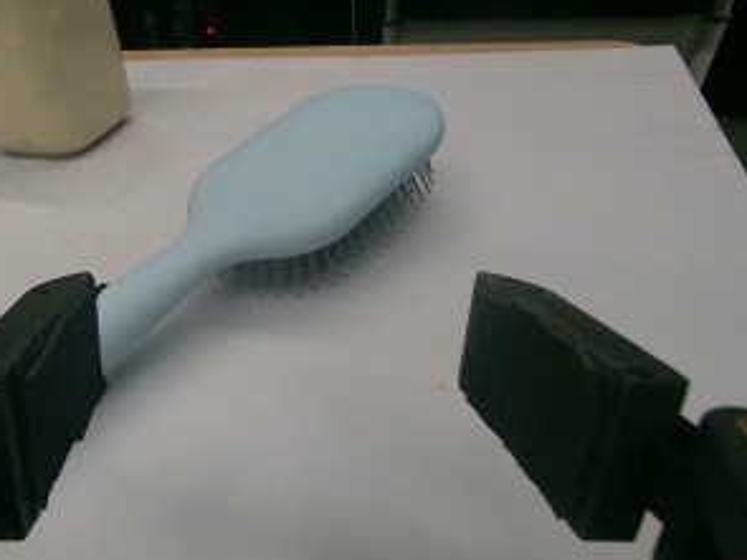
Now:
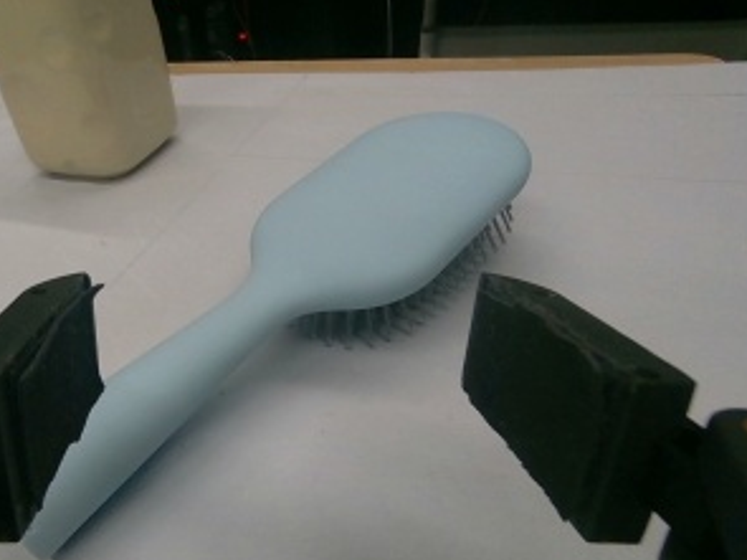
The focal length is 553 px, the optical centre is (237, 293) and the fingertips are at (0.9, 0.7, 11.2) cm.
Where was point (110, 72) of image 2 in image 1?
[62, 51]
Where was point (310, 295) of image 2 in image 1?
[237, 246]
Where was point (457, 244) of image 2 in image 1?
[373, 199]
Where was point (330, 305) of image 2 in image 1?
[255, 254]
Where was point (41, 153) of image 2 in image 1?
out of view
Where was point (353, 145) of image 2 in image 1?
[285, 114]
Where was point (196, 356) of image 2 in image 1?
[131, 298]
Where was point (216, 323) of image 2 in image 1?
[150, 269]
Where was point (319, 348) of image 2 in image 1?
[252, 298]
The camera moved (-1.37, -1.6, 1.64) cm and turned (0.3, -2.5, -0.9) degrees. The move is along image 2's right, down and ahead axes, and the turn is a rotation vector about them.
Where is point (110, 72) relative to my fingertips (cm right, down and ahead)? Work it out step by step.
In image 1: (62, 51)
Lens distortion: small
Corrected for the turn = (62, 51) rotated by (-0.3, 2.5, 0.9) degrees = (92, 55)
Disparity in x = 92 - 110 = -18 px
Pixels from centre = 92 - 237 = -145 px
Depth = (focal length * move right - pixels from centre * move ahead) / disparity = (553 * (-1.37) - (-145) * 1.64) / (-18) = (-757.61 - (-237.8)) / (-18) = -519.81 / (-18) = 28.9 cm
Right of the camera = (x - centre x) * depth / focal length = (110 - 237) * 28.9 / 553 = -6.6 cm
Down from the camera = (y - centre y) * depth / focal length = (72 - 293) * 28.9 / 553 = -11.5 cm
Offset = (right, down, depth) - fingertips = (-6.6, -11.5, 28.9) - (0.9, 0.7, 11.2) = (-7.5, -12.2, 17.7) cm
Between the fingers? no
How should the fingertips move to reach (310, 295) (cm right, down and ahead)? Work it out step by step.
In image 1: (237, 246)
Lens distortion: small
Corrected for the turn = (237, 246) rotated by (-0.3, 2.5, 0.9) degrees = (262, 249)
Disparity in x = 262 - 310 = -48 px
Pixels from centre = 262 - 237 = 25 px
Depth = (focal length * move right - pixels from centre * move ahead) / disparity = (553 * (-1.37) - 25 * 1.64) / (-48) = (-757.61 - 41) / (-48) = -798.61 / (-48) = 16.6 cm
Right of the camera = (x - centre x) * depth / focal length = (310 - 237) * 16.6 / 553 = 2.2 cm
Down from the camera = (y - centre y) * depth / focal length = (295 - 293) * 16.6 / 553 = 0.1 cm
Offset = (right, down, depth) - fingertips = (2.2, 0.1, 16.6) - (0.9, 0.7, 11.2) = (1.3, -0.6, 5.4) cm
Between the fingers? no
